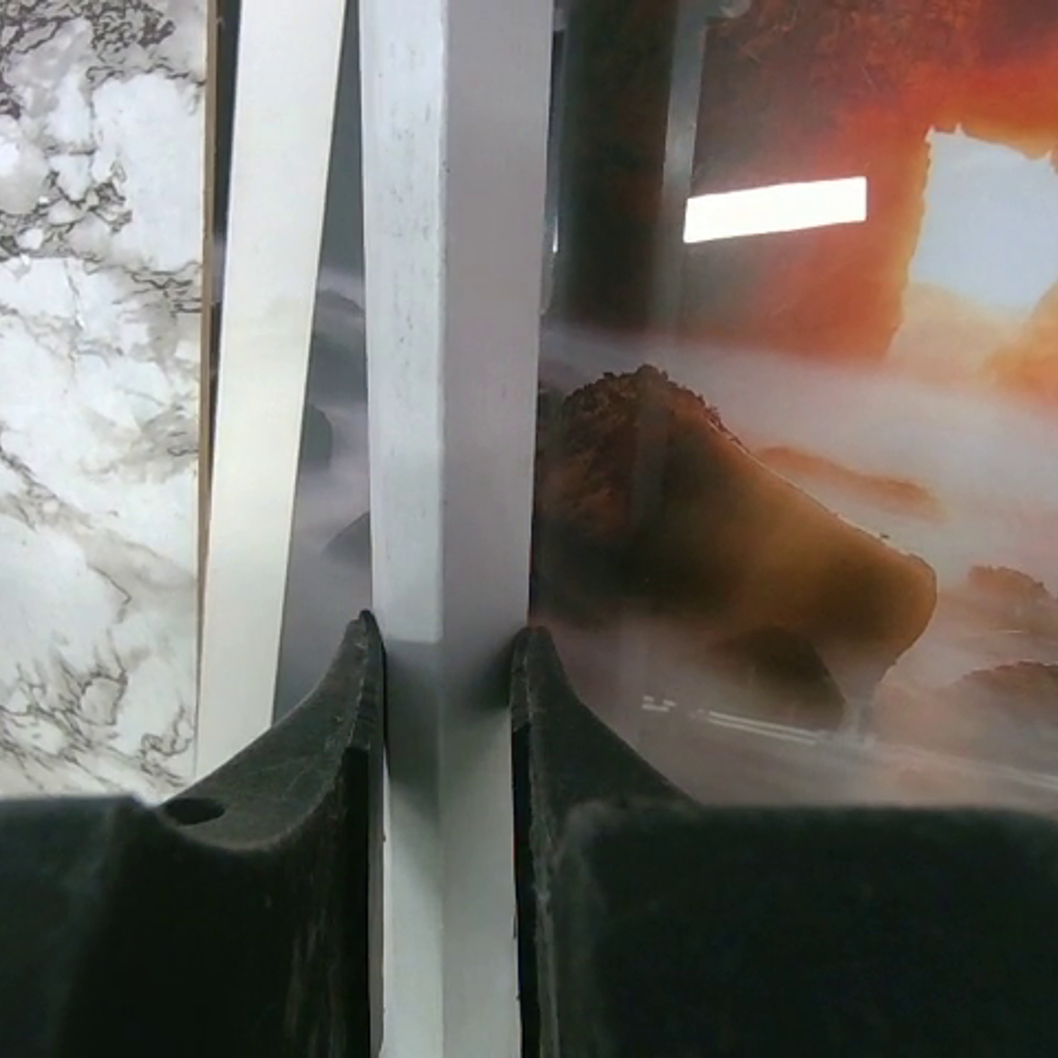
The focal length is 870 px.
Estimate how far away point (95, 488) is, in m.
0.236
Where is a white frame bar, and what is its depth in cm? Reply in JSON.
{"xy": [457, 71], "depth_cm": 10.2}
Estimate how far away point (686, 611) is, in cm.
15.9
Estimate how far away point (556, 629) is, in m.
0.174
